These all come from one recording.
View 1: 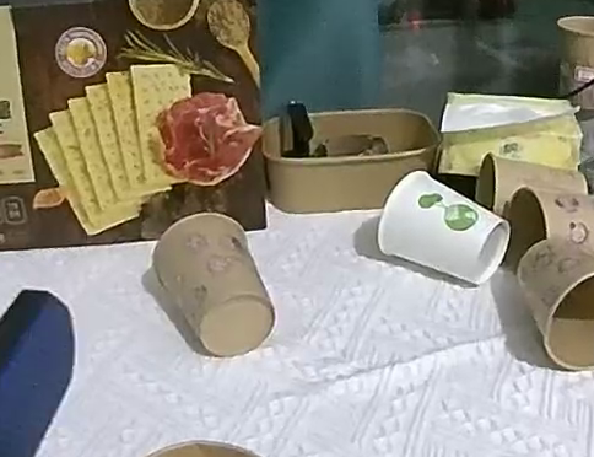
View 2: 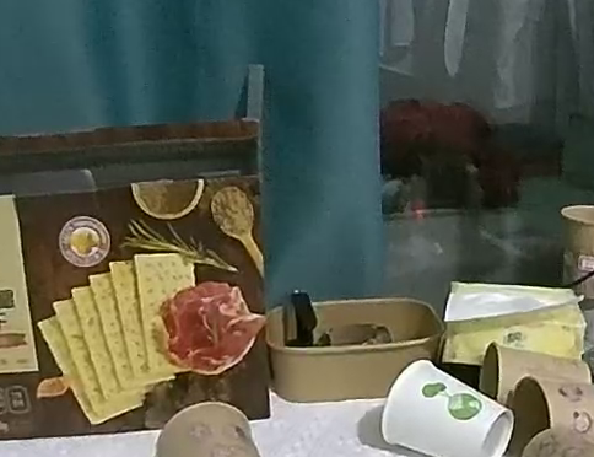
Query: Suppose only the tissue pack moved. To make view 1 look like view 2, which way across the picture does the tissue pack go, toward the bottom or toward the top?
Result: toward the bottom
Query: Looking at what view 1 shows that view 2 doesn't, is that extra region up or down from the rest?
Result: down
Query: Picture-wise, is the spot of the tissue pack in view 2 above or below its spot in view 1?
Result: below
